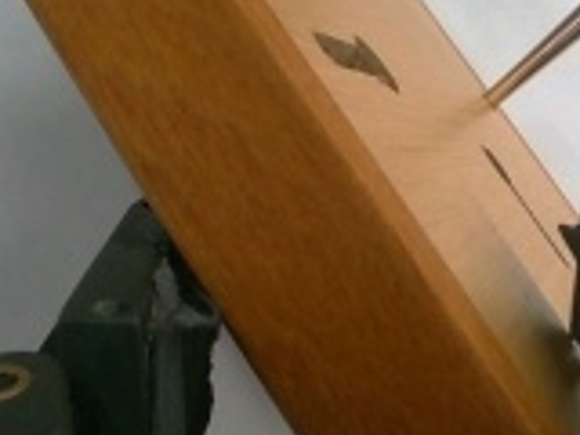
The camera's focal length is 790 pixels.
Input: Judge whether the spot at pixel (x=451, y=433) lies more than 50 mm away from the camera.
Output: Yes
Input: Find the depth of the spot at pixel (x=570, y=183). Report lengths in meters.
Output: Around 0.257 m
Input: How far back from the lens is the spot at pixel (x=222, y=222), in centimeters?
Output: Around 7.4 cm
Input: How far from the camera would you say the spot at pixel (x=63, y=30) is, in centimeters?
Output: Around 7.7 cm
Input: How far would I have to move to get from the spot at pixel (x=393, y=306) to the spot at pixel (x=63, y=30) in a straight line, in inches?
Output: Around 1.6 in
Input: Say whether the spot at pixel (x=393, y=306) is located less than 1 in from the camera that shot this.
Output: No
